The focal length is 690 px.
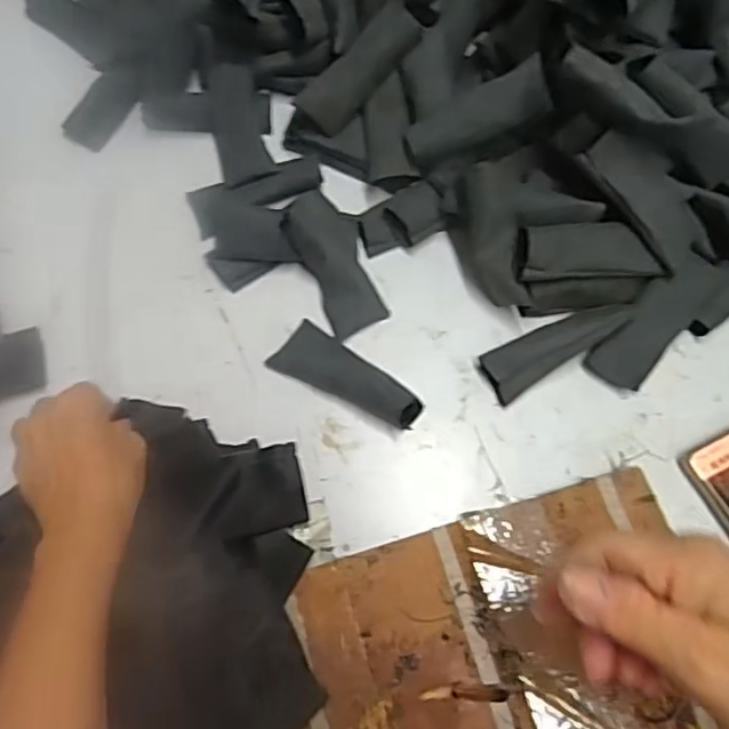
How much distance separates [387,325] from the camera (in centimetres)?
49.9

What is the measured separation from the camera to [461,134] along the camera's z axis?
19.64 inches

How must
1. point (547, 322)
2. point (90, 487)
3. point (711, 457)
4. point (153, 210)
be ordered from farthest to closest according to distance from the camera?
point (153, 210) > point (547, 322) > point (711, 457) > point (90, 487)

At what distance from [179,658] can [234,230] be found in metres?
0.297

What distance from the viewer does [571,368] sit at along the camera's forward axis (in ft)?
1.575

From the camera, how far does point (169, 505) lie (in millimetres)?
425

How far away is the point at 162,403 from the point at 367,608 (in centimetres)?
19.3

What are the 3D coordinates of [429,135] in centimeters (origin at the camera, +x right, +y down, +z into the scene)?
(4.7, -16.7, 50.1)

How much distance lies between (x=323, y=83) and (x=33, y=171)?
25.7 cm

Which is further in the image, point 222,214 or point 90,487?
point 222,214

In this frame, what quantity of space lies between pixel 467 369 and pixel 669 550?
0.237 meters

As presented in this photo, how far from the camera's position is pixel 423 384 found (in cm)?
48.1

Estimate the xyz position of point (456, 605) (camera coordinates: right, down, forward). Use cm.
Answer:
(5.4, 14.2, 41.4)

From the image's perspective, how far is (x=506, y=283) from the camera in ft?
1.546

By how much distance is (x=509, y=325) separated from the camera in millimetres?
495

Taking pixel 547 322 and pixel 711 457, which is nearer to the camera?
pixel 711 457

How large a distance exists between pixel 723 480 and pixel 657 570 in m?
0.208

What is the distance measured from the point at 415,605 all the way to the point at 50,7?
23.48 inches

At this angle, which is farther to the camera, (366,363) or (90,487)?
(366,363)

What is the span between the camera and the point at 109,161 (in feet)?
1.879

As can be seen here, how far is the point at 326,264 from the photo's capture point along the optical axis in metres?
0.488

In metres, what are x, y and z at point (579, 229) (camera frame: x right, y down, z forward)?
(0.141, -0.089, 0.452)

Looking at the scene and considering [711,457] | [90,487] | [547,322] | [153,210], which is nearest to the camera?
[90,487]
